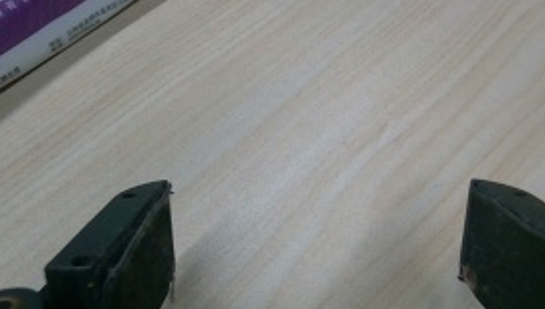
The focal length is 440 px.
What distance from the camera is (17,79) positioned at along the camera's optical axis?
0.474ft

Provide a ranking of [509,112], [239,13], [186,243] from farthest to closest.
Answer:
1. [239,13]
2. [509,112]
3. [186,243]

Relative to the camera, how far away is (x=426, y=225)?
12.0 centimetres

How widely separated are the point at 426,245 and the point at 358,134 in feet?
0.13

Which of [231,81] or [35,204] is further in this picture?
[231,81]

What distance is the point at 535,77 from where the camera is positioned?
0.484 feet

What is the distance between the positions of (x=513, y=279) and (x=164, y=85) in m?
0.11

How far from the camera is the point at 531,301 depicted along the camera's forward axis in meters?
0.07

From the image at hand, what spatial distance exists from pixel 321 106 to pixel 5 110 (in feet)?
0.32

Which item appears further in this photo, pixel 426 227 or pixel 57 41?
pixel 57 41

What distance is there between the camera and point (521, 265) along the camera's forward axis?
7.3cm

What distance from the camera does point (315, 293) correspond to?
0.360 feet

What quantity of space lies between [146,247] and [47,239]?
5.4 centimetres

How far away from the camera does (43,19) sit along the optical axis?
0.442ft

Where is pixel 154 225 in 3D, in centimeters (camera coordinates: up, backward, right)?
(-1.3, -8.3, -2.2)

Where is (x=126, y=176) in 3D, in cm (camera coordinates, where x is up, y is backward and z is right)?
(-0.6, -12.6, -4.2)

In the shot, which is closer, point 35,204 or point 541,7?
point 35,204

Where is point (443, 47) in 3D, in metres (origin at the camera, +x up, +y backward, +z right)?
(0.038, -0.154, 0.060)

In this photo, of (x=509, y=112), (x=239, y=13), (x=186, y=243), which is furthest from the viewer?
(x=239, y=13)

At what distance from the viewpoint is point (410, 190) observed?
12.5 cm

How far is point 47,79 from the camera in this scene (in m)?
0.14
